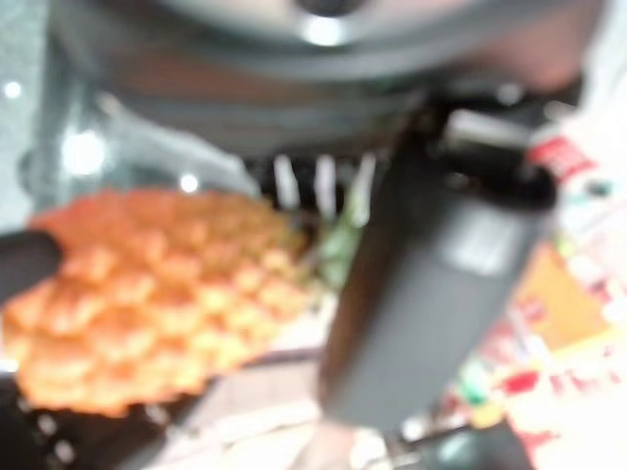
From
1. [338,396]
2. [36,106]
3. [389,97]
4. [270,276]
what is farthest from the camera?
[36,106]

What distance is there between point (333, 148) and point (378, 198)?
0.85 inches

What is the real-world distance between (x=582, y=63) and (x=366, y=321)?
0.201ft

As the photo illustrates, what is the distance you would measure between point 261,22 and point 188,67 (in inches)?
0.61

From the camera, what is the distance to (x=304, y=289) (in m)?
0.14

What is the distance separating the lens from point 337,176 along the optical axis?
136 mm

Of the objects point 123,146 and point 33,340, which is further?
point 123,146

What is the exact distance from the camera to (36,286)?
88mm

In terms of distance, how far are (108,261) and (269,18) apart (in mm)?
91

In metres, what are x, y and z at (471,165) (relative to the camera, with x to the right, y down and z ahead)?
(0.025, -0.014, 0.052)

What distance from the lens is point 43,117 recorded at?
0.584 feet

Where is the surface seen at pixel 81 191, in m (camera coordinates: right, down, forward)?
(-0.193, -0.044, 0.234)

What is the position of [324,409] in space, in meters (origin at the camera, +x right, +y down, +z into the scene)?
(-0.001, 0.051, 0.093)

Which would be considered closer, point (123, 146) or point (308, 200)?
point (308, 200)

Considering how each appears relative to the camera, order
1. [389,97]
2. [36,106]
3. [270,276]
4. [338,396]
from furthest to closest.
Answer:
[36,106]
[270,276]
[338,396]
[389,97]

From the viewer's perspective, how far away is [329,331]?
8.4 cm

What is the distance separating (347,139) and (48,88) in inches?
7.80

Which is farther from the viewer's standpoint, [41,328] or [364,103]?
[41,328]

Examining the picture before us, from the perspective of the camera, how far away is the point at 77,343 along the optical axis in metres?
0.09

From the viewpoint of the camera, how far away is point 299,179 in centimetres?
13.8

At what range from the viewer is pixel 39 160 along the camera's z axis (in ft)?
0.66

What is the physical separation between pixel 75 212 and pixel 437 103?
0.401ft

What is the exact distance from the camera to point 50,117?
0.588ft
